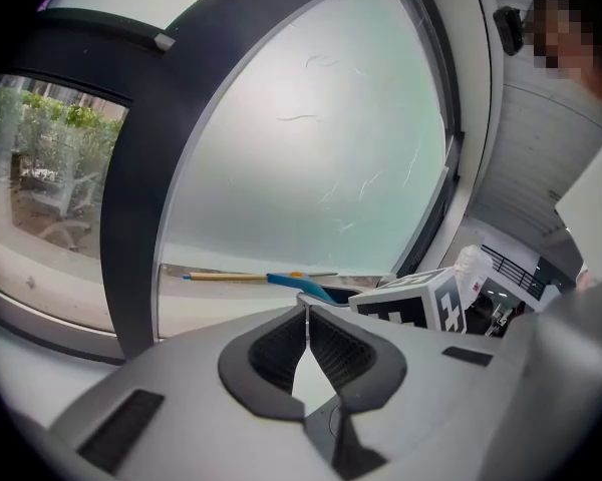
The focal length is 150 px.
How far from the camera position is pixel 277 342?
7.6 cm

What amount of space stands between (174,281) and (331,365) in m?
0.382

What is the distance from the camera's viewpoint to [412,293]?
84 millimetres

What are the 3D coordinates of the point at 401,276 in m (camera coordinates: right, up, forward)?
(0.976, -0.356, 1.295)

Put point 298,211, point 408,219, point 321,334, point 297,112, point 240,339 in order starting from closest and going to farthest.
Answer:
point 240,339 → point 321,334 → point 297,112 → point 298,211 → point 408,219

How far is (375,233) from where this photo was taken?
71.4cm

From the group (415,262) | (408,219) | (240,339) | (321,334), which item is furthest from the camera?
(415,262)

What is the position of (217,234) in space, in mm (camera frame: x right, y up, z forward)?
(-178, 11, 300)

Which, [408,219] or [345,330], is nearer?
[345,330]

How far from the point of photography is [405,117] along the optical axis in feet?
1.451

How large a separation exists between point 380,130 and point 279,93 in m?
0.374

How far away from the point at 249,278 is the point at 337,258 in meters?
0.436

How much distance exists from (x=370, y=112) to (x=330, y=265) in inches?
21.97

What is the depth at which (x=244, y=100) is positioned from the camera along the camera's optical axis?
20.1 centimetres

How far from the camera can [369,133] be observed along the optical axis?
38.7 centimetres

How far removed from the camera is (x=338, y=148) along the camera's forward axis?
358mm

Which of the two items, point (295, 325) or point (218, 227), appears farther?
point (218, 227)

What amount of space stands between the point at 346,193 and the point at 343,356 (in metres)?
0.456

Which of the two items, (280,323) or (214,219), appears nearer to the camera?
(280,323)

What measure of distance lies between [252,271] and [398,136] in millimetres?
732

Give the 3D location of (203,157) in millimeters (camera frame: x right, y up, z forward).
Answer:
(-172, 143, 218)

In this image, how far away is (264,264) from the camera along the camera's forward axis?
16.07 inches

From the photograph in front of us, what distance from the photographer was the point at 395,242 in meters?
0.981
